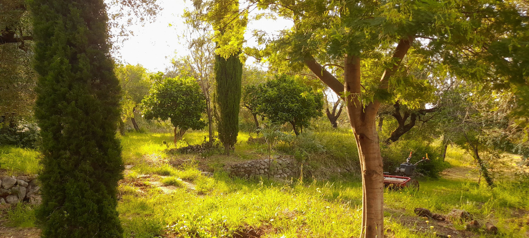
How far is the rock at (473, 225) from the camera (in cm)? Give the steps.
Opposite edges: (465, 229), (478, 222)
Physical span ≈ 27.6 cm
Span in the image = √((478 - 465)² + (229 - 222)²) = 15 px
Focal length ≈ 240 px
Distance = focal length · physical span / span in the image = 240 · 27.6 / 15 = 441.6 cm
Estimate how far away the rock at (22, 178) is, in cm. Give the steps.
Opposite edges: (16, 176), (29, 180)
Physical span ≈ 29.5 cm
Span in the image = √((29 - 16)² + (180 - 176)²) = 14 px
Distance = focal length · physical span / span in the image = 240 · 29.5 / 14 = 505.7 cm
